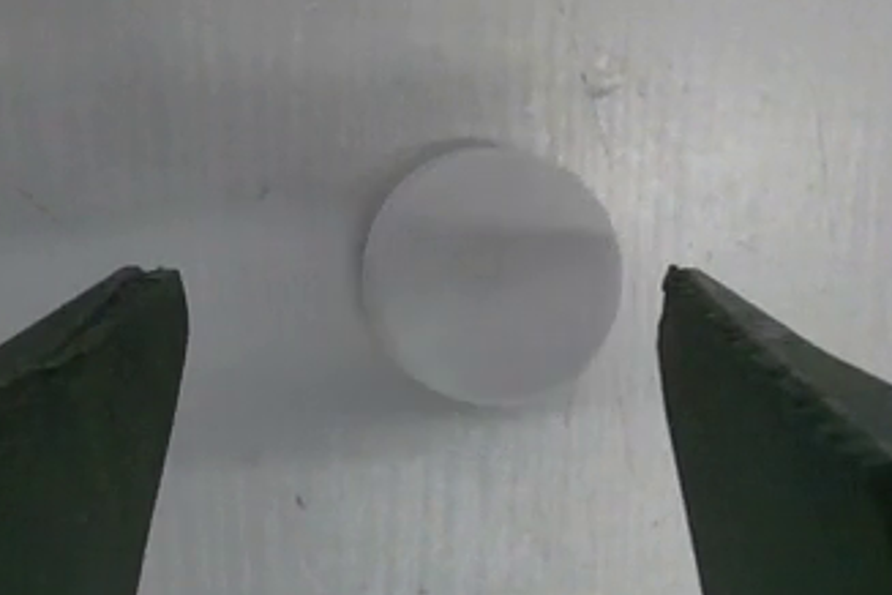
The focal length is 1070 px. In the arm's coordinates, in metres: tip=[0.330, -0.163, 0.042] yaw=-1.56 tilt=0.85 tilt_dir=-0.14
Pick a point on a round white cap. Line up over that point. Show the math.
Round white cap: at (492, 271)
Where the gripper would land: (394, 267)
Offset right in the picture ≈ 0.016 m
Offset up in the picture ≈ 0.000 m
Picture right, in the arm's axes = (cos(yaw), sin(yaw)) = (cos(-1.56), sin(-1.56)) = (0.011, -1.000)
Picture up, in the arm's axes = (-sin(yaw), cos(yaw)) = (1.000, 0.011)
Move = offset right × picture right + offset up × picture up = 0.016 × (0.011, -1.000) + 0.000 × (1.000, 0.011) = (0.000, -0.016) m
Goal = tip + move = (0.330, -0.163) + (0.000, -0.016) = (0.330, -0.179) m
Length of the move = √(0.000² + (-0.016)²) = 0.016 m
Lined up already (within 0.02 m)? 0.016 < 0.02, so yes
